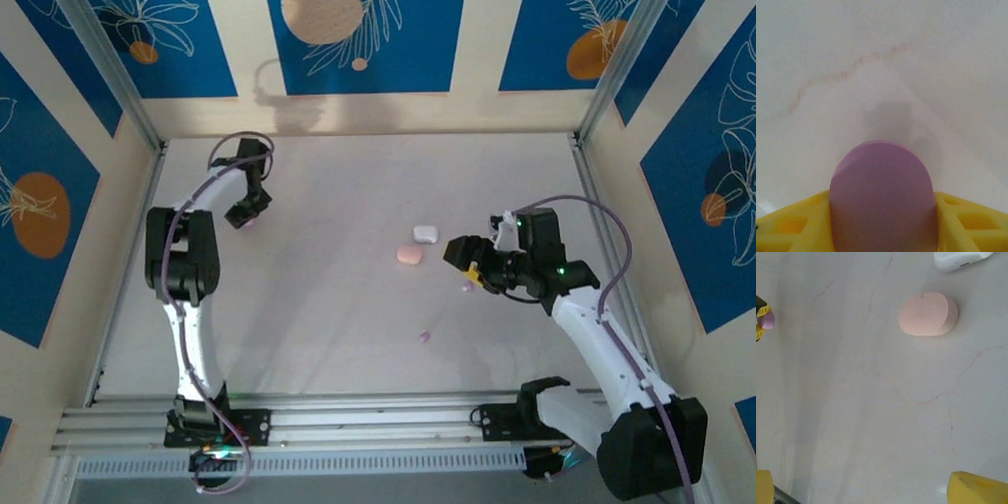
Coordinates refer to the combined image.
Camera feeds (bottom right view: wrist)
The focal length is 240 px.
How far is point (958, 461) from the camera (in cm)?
23.8
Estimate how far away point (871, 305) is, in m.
0.322
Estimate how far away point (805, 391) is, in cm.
48.0
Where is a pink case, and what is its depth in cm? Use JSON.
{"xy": [928, 313], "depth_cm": 22.8}
